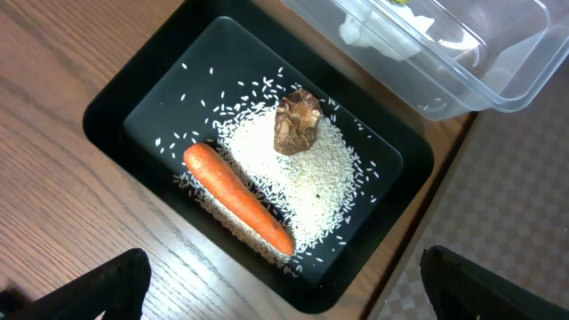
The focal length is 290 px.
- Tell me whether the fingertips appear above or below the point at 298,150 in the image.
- In the image, the fingertips are below the point at 298,150.
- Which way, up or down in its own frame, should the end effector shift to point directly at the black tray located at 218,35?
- Shift up.
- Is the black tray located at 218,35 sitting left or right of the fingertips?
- The black tray located at 218,35? left.
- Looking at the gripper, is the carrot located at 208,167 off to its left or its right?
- My answer: left.
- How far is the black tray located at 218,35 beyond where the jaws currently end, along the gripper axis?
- Something like 251 mm.
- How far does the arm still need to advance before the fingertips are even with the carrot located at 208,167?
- It's 153 mm.
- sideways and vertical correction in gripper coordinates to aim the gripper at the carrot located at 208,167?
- Go 68 mm to the left and 45 mm down.
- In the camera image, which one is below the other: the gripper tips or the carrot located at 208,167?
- In the camera image, the gripper tips are below the carrot located at 208,167.
